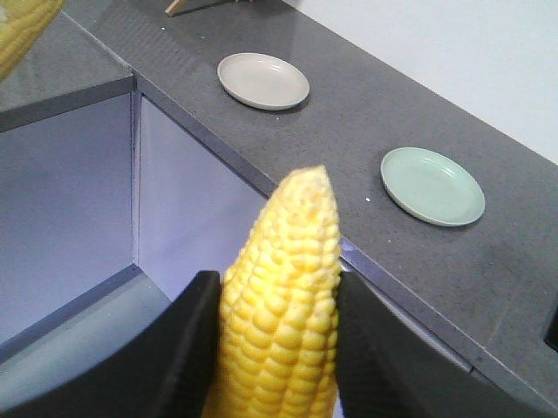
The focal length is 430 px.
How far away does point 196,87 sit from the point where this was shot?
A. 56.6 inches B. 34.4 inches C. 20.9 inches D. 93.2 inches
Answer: B. 34.4 inches
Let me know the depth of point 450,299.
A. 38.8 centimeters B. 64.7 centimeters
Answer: B. 64.7 centimeters
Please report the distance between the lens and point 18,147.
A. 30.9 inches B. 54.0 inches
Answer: A. 30.9 inches
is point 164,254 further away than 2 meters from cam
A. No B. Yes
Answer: A. No
